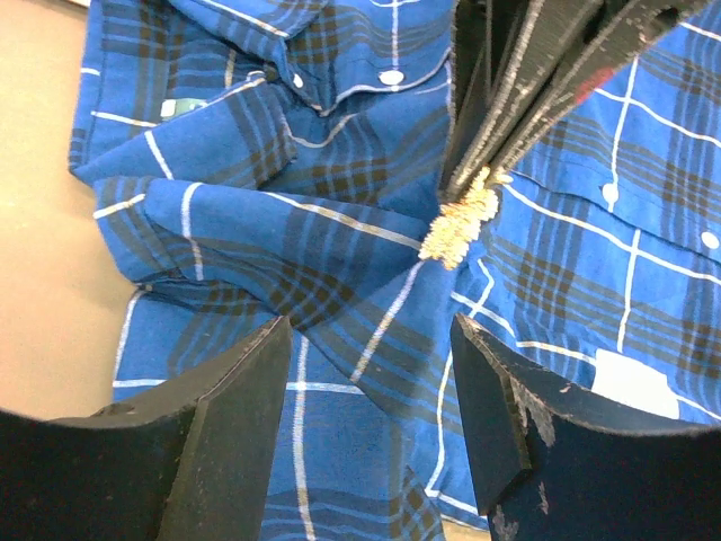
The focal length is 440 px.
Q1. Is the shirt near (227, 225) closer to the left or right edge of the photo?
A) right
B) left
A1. B

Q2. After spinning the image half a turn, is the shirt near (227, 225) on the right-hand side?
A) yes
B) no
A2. A

